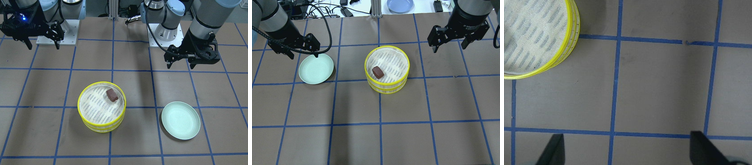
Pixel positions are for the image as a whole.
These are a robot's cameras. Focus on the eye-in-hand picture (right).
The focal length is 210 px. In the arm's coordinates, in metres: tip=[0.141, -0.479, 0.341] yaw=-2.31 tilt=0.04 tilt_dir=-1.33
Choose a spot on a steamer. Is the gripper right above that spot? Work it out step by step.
Steamer: pixel (522, 17)
Spot straight below the gripper: (612, 77)
Error right in the picture ≈ -0.173 m
Error up in the picture ≈ 0.133 m
Picture right, in the arm's axes = (cos(yaw), sin(yaw)) = (cos(-2.31), sin(-2.31)) = (-0.674, -0.739)
Picture up, in the arm's axes = (-sin(yaw), cos(yaw)) = (0.739, -0.674)
Move = error right × picture right + error up × picture up = -0.173 × (-0.674, -0.739) + 0.133 × (0.739, -0.674) = (0.215, 0.038) m
New position = tip + move = (0.141, -0.479) + (0.215, 0.038) = (0.356, -0.441) m
Distance to move = √(0.215² + 0.038²) = 0.218 m
Lined up (within 0.02 m)? 0.218 ≥ 0.02, so no
